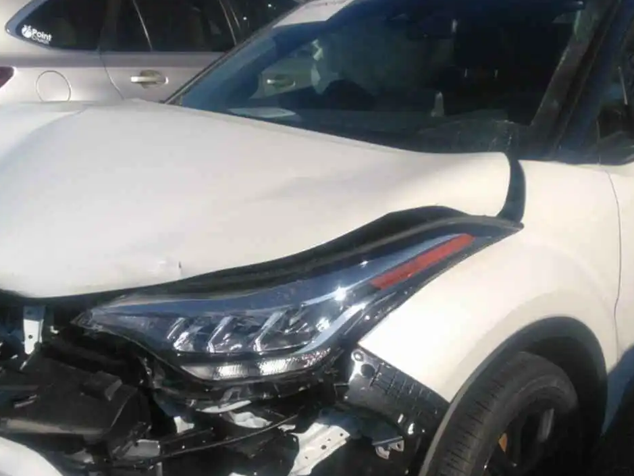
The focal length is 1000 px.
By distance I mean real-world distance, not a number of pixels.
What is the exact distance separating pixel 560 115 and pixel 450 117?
0.34 metres

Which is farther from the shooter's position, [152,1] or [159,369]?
[152,1]

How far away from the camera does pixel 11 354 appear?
2.23 meters

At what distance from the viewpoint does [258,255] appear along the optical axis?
210 centimetres

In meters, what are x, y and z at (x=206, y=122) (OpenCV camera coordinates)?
(-0.32, -0.33, 2.89)

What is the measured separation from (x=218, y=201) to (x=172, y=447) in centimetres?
62

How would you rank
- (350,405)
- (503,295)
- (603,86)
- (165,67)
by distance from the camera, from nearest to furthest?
(350,405)
(503,295)
(603,86)
(165,67)

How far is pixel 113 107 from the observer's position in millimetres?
3060

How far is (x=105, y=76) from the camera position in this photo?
5.93 m

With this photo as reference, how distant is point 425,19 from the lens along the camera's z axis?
137 inches

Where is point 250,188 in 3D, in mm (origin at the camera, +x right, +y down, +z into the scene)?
(-156, -114, 2356)

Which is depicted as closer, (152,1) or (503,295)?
(503,295)

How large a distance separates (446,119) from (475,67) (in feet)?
0.82

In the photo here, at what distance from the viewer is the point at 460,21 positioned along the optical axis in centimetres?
340

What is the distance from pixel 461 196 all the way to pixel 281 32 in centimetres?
164

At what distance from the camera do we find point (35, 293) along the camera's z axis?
2114 millimetres

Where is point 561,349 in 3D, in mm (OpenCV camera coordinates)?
(630, 288, 2562)

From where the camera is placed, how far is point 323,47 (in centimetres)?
361

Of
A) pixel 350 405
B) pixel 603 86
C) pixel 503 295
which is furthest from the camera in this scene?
pixel 603 86

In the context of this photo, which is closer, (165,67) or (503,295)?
(503,295)

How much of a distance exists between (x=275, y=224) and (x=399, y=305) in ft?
1.08

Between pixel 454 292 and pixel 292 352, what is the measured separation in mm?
443

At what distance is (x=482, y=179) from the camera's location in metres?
2.52
